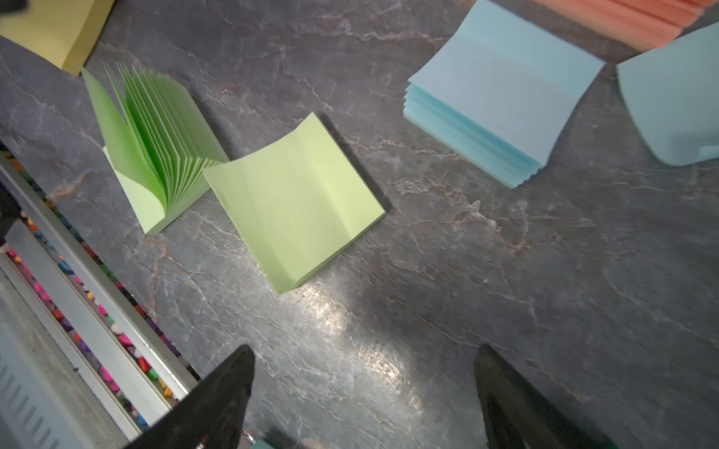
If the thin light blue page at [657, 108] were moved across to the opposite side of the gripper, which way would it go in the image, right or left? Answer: left
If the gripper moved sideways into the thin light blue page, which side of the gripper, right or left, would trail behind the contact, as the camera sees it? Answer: left
